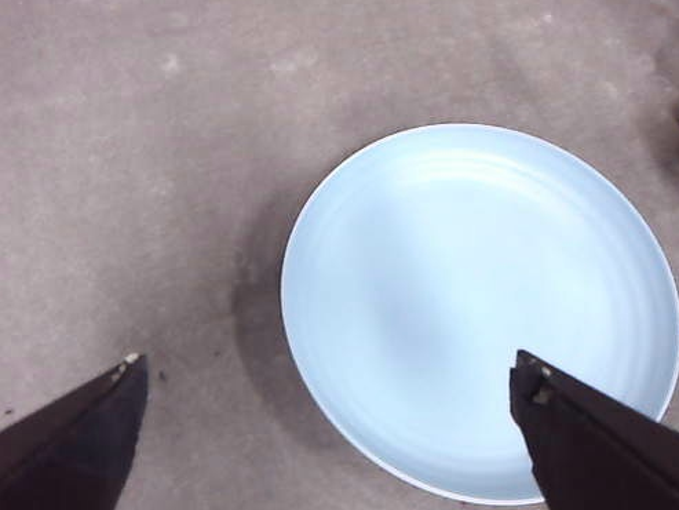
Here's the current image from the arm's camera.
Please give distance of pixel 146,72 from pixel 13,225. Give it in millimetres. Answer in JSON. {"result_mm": 126}
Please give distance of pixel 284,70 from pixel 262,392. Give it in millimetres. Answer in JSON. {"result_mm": 208}
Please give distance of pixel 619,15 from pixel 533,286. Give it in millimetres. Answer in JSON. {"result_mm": 227}
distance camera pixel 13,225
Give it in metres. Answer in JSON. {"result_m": 0.347}
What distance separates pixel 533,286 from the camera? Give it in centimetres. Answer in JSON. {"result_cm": 34.9}
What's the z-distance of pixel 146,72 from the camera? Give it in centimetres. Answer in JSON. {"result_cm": 39.7}
